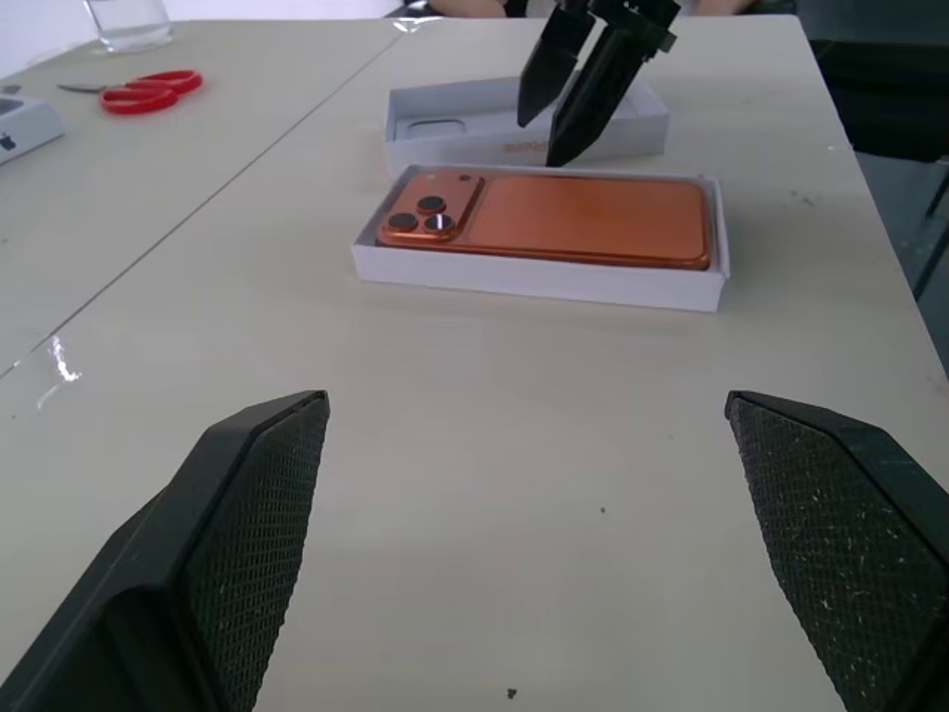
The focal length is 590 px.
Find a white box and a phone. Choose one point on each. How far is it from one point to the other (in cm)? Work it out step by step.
White box: pixel (463, 122), depth ≈ 43.0 cm
Phone: pixel (627, 221), depth ≈ 27.7 cm
Offset in the image plane ≈ 13.7 cm
Depth offset = 43.0 - 27.7 = 15.3 cm
Straight-line distance = √(offset in the image plane² + depth offset²) = √(13.7² + 15.3²) = 20.5 cm
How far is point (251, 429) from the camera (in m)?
0.076
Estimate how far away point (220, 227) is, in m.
0.347
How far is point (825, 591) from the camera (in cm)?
7.6
